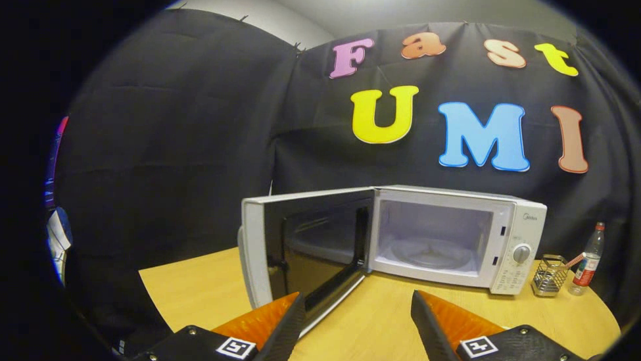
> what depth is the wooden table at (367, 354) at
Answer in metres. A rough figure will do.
0.20 metres
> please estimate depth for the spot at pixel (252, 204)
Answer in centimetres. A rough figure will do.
21 centimetres
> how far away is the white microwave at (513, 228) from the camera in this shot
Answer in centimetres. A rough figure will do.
28 centimetres
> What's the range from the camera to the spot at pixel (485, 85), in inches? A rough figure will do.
23 inches
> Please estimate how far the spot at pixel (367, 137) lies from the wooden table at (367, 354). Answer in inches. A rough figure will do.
34 inches
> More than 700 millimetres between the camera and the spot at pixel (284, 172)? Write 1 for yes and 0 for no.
1
